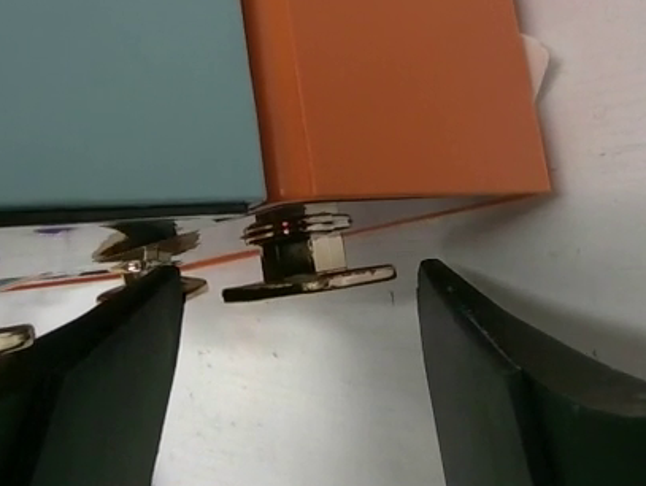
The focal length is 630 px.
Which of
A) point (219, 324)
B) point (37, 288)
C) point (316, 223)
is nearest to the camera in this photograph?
point (316, 223)

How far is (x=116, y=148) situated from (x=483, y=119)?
71mm

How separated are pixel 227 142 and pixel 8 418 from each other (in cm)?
3.9

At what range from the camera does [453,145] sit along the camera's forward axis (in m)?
0.107

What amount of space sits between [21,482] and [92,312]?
4.2 cm

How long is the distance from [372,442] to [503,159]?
0.326 ft

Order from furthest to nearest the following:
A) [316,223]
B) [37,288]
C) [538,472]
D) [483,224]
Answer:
1. [37,288]
2. [483,224]
3. [316,223]
4. [538,472]

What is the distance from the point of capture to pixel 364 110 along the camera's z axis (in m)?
0.093

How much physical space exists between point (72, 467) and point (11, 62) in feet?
0.175

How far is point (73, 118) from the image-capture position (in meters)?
0.066

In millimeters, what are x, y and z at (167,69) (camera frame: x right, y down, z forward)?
(-19, -21, 74)

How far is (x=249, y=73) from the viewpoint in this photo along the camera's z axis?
82mm

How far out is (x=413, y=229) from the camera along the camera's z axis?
164mm

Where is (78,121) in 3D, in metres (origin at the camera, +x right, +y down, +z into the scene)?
(-0.026, -0.013, 0.066)

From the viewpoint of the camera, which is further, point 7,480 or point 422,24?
point 422,24

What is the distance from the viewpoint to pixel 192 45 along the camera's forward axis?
0.076m

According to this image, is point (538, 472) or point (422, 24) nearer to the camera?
point (538, 472)

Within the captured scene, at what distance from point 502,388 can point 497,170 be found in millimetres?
49

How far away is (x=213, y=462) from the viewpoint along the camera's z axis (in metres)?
0.253

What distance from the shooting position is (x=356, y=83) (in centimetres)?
9.3

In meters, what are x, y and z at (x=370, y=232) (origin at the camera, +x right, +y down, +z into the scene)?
(0.013, -0.003, 0.176)

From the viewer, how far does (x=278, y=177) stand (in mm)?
84

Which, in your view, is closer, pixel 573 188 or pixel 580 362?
pixel 580 362
